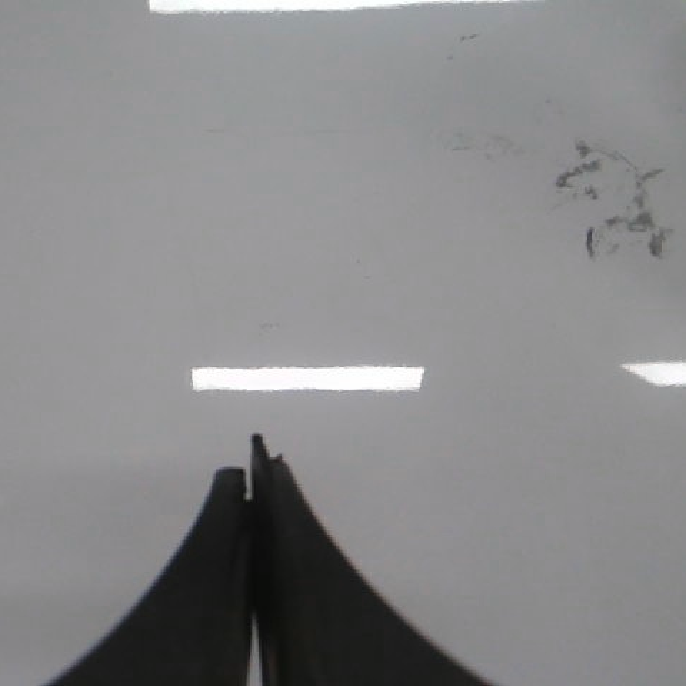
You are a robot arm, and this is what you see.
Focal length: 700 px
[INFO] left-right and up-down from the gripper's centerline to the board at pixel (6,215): left 12.1 cm and up 0.0 cm
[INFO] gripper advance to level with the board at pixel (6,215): 24.6 cm
